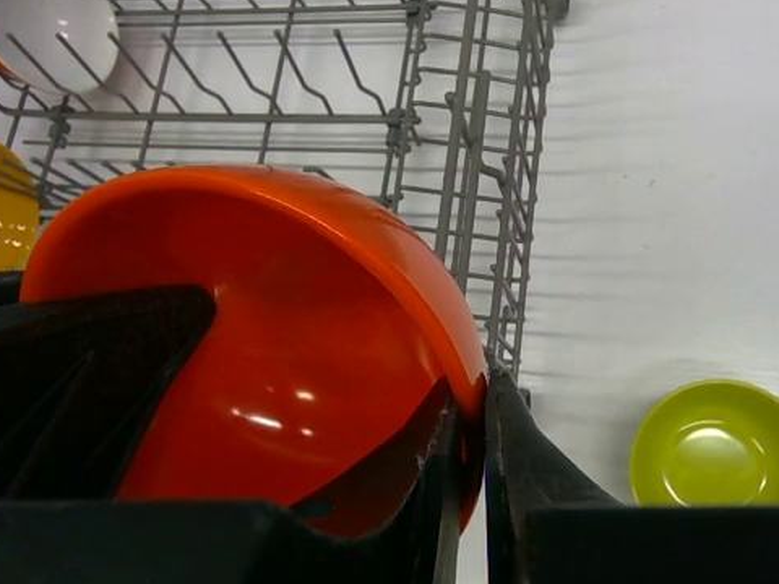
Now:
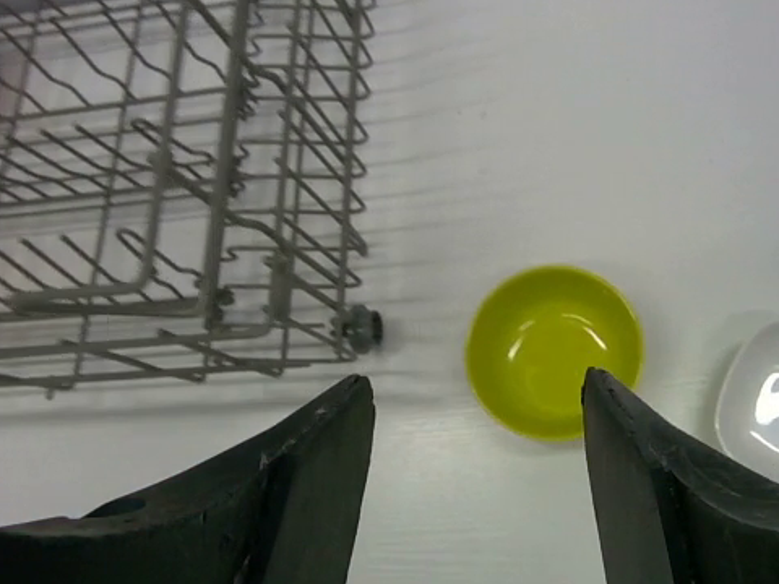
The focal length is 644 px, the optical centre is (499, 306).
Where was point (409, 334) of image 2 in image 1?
[560, 412]
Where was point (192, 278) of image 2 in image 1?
hidden
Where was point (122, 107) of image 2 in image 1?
[267, 124]
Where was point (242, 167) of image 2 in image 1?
[398, 211]
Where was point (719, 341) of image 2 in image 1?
out of view
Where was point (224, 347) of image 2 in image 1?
hidden
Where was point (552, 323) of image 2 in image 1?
[713, 428]
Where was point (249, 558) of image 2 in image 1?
on the gripper
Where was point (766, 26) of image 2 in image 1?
out of view
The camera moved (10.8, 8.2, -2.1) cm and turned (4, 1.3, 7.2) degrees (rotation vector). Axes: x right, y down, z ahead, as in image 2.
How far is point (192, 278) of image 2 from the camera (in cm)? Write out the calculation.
In image 1: hidden, so can't triangulate
Depth by eye ≈ 50.6 cm
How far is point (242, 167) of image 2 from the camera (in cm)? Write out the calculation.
In image 1: (398, 211)
Lens distortion: small
With the camera's turn undone = (398, 211) rotated by (-4, -1.3, -7.2) degrees = (375, 270)
Shift in x = 375 - 242 = 133 px
Pixels from centre = 375 - 499 = -124 px
Depth = (focal length * move right - pixels from centre * move ahead) / shift = (644 * 10.8 - (-124) * (-2.1)) / 133 = (6955.2 - 260.4) / 133 = 6694.8 / 133 = 50.3 cm
